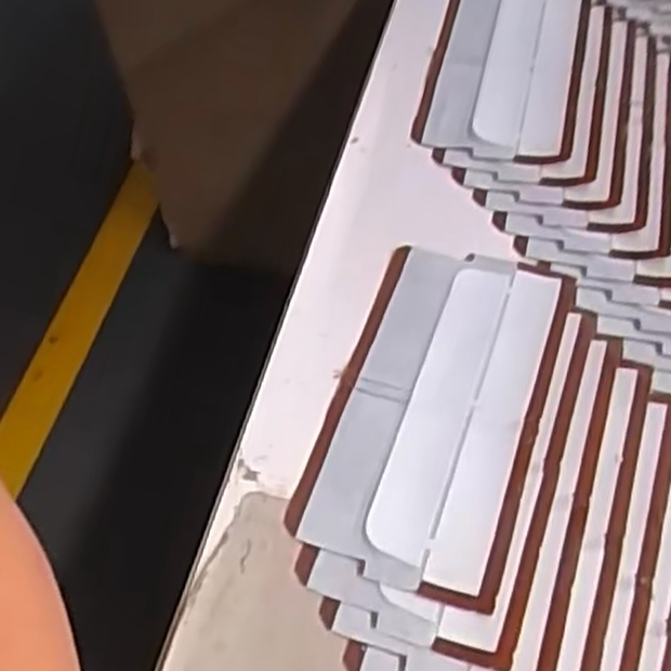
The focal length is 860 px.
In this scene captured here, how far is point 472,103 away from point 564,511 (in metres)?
0.336

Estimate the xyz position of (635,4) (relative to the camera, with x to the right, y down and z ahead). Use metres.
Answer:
(0.252, -0.277, 0.714)

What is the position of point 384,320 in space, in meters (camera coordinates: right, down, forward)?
(0.032, -0.010, 0.567)

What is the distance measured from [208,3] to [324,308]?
68.1 centimetres

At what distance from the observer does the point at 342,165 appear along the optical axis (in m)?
0.650

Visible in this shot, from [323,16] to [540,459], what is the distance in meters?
0.703

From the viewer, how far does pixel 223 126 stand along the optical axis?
57.53 inches

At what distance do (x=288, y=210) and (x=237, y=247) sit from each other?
200mm

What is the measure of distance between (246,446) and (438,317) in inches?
6.04

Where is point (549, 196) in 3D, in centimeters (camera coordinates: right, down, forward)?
(15.4, -10.0, 61.5)

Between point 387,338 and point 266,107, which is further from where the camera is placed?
point 266,107

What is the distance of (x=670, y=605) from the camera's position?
44.3 cm

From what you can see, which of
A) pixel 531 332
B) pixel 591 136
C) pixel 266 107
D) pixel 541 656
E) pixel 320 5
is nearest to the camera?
pixel 541 656

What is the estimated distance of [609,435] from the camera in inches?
19.74

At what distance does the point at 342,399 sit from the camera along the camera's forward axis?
0.538 metres

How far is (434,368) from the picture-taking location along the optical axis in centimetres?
54.1

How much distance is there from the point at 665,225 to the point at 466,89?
20.5cm

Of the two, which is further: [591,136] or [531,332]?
[591,136]

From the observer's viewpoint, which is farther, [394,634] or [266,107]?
[266,107]

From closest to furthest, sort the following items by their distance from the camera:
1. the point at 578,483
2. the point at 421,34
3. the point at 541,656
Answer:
the point at 541,656 < the point at 578,483 < the point at 421,34

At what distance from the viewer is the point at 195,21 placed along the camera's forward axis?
1.181 m

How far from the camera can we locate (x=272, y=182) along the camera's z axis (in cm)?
159.0

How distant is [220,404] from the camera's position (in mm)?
1699
